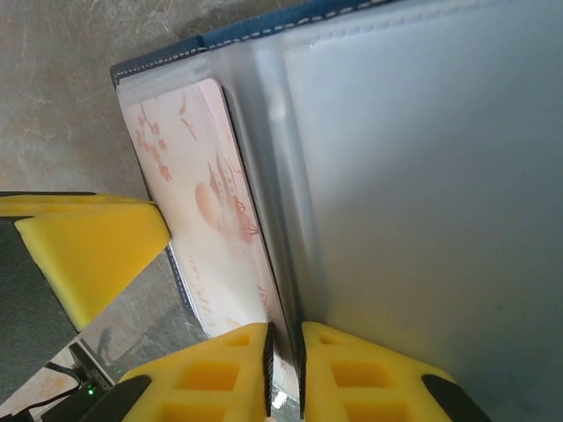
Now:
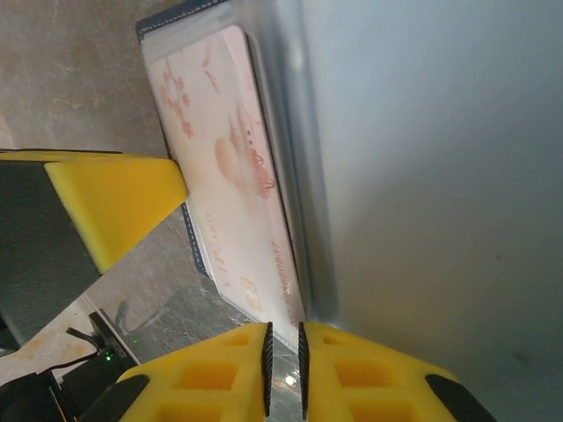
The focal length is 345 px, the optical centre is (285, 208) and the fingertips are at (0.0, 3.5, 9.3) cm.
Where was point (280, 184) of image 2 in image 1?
[264, 231]
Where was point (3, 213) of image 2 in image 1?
out of view
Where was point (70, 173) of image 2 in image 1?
[43, 231]
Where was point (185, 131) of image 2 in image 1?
[163, 174]
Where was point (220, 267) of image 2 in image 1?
[204, 307]
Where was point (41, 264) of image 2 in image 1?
[14, 324]
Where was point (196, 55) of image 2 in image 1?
[172, 103]
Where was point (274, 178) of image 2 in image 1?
[257, 225]
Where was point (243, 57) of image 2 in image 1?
[220, 109]
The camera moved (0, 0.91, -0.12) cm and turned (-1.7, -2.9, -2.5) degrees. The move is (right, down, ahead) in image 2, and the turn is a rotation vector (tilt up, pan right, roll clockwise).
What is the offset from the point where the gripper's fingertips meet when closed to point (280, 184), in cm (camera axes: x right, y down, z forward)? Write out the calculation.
In image 1: (264, 231)
Lens distortion: small
Corrected for the turn = (264, 231) rotated by (1.7, 2.9, 2.5) degrees = (281, 220)
Shift in y = 220 - 184 = 36 px
Pixels from centre = 220 - 208 = 12 px
Depth = (focal length * move down - pixels from centre * move ahead) / shift = (345 * 0.91 - 12 * (-0.12)) / 36 = (313.95 - (-1.44)) / 36 = 315.39 / 36 = 8.8 cm
Right of the camera = (x - centre x) * depth / focal length = (280 - 285) * 8.8 / 345 = -0.1 cm
Down from the camera = (y - centre y) * depth / focal length = (184 - 208) * 8.8 / 345 = -0.6 cm
From the fingertips = (right, down, depth) - fingertips = (-0.1, -0.6, 8.8) - (0.0, 3.5, 9.3) = (-0.1, -4.1, -0.5) cm
Between the fingers? no
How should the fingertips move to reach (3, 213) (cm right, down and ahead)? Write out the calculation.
In image 1: out of view, so can't triangulate
Depth ≈ 9.4 cm
Right of the camera = (x - centre x) * depth / focal length = (3 - 285) * 9.4 / 345 = -7.7 cm
Down from the camera = (y - centre y) * depth / focal length = (213 - 208) * 9.4 / 345 = 0.1 cm
From the fingertips = (right, down, depth) - fingertips = (-7.7, 0.1, 9.4) - (0.0, 3.5, 9.3) = (-7.7, -3.4, 0.1) cm
Between the fingers? no
